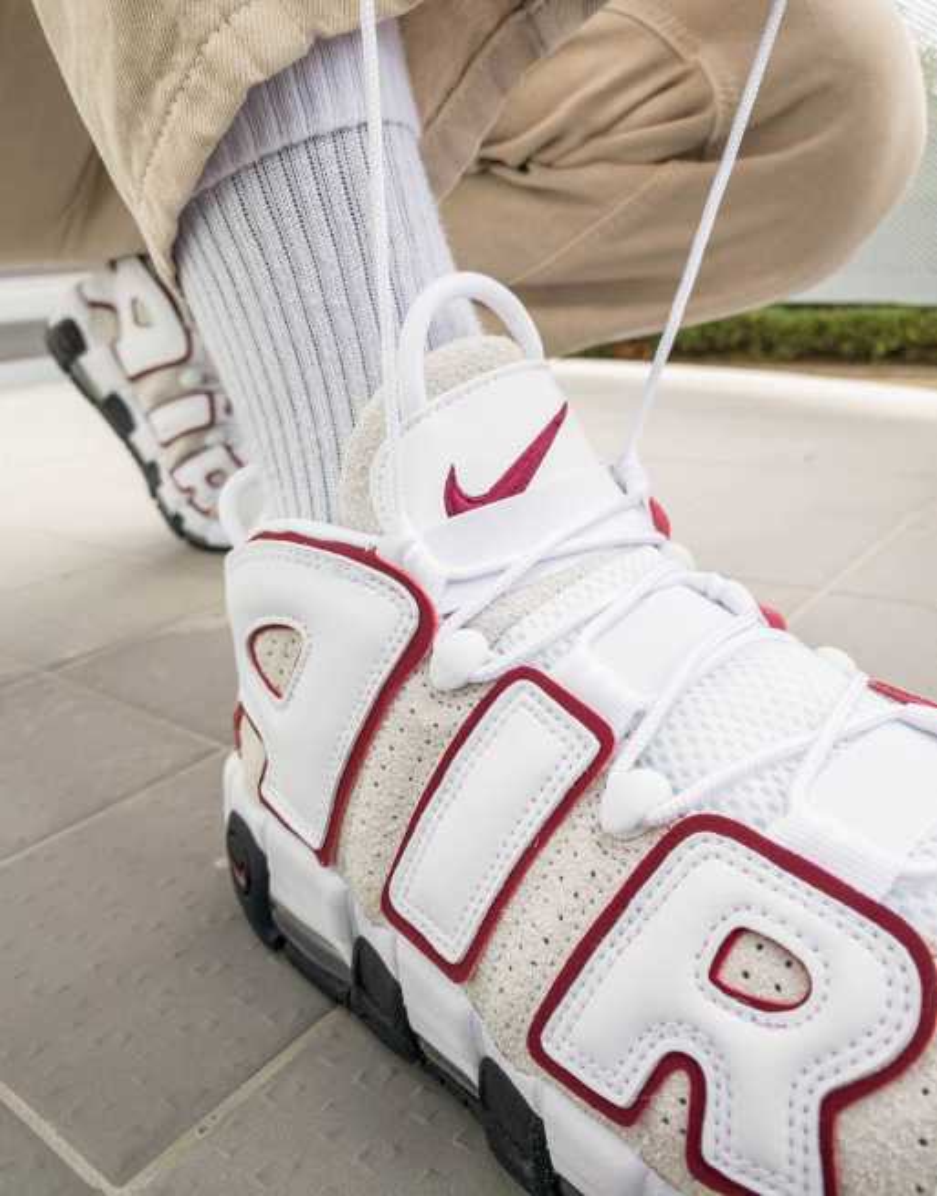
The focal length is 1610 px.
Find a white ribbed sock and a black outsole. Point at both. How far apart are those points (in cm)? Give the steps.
White ribbed sock: pixel (307, 262), depth: about 62.3 cm
Black outsole: pixel (115, 419), depth: about 118.3 cm
Offset in the image plane: about 19.7 cm
Depth offset = 118.3 - 62.3 = 56.0 cm
Distance = sqrt(offset in the image plane^2 + depth offset^2) = sqrt(19.7^2 + 56.0^2) = 59.4 cm
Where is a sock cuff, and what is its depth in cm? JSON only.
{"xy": [315, 103], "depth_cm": 60.3}
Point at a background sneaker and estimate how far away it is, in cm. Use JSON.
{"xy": [152, 389], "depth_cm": 116.0}
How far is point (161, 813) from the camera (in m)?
0.792
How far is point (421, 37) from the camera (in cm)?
66.1
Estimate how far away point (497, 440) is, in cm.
61.1
